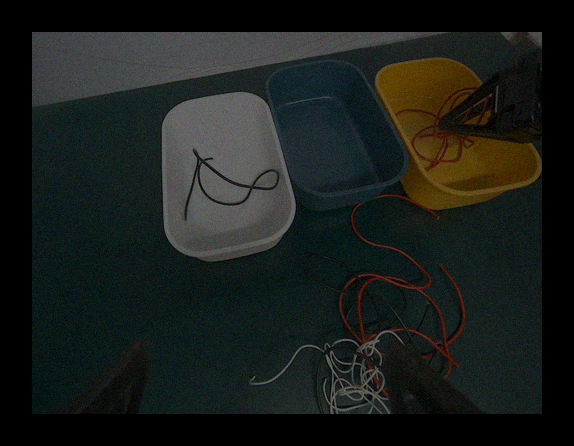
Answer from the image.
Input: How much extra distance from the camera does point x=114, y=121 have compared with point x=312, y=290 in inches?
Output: 3.9 in
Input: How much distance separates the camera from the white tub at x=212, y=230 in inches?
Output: 13.6 in
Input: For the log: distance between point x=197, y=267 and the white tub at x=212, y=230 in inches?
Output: 2.2 in
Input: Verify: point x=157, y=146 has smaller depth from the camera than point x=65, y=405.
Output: no
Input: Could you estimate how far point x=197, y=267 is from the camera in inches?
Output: 12.8 in
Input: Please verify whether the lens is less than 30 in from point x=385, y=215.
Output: yes
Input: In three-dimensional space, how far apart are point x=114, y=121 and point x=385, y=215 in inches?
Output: 19.9 in
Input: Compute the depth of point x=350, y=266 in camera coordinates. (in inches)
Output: 13.4 in
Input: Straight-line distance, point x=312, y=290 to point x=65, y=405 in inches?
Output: 11.1 in
